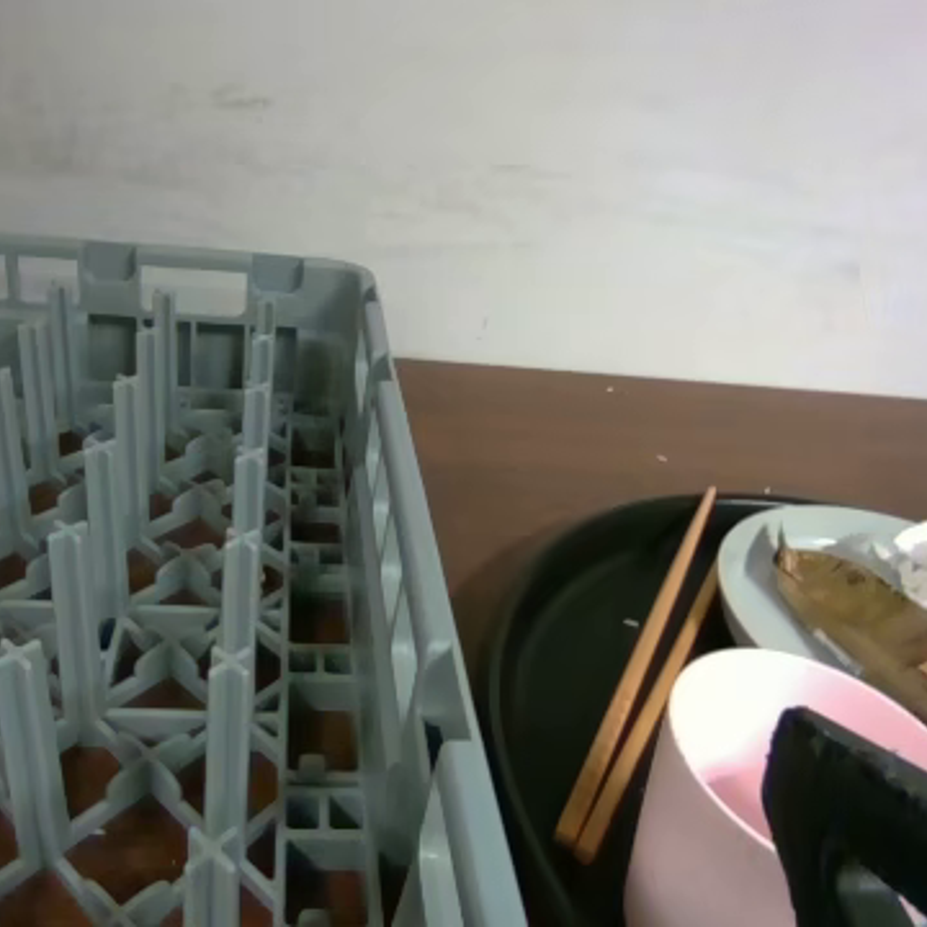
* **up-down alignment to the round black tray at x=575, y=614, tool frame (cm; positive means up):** -15.9
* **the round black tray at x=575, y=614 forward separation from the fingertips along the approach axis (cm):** 24.7
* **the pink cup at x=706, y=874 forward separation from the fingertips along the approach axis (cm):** 6.9
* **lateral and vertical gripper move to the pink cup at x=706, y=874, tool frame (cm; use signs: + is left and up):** (-8.4, -10.8)
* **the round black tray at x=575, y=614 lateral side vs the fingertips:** right
